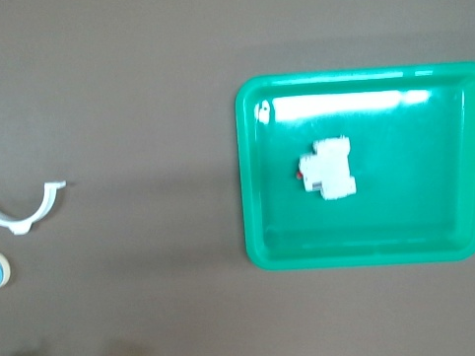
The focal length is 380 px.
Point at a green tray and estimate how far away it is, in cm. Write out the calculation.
Location: (416, 121)
Edge pixels: (363, 70), (374, 265)
Size in pixels = √((374 - 363)² + (265 - 70)²) = 195 px
Actual size ≈ 26.3 cm
Depth = focal length × actual size / size in pixels = 380 × 26.3 / 195 = 51.3 cm
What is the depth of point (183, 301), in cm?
59.4
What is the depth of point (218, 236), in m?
0.567
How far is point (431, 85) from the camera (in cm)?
50.2
